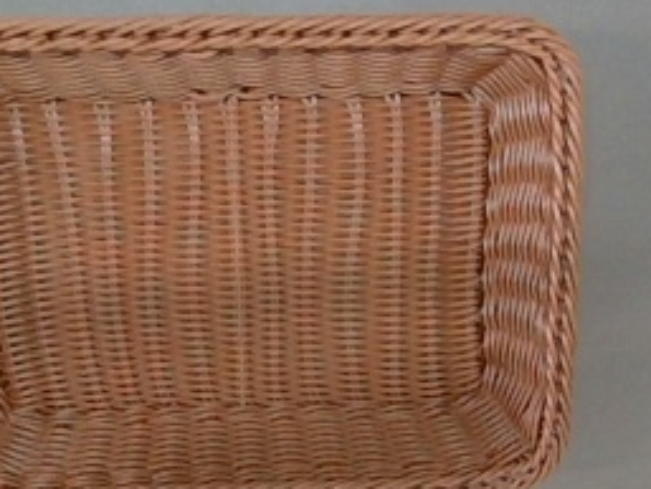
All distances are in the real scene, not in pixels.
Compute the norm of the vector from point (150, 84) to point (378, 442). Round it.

Straight line: 22 cm.

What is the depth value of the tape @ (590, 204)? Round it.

I can't see the tape here.

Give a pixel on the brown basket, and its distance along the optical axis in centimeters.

(219, 34), 47 cm

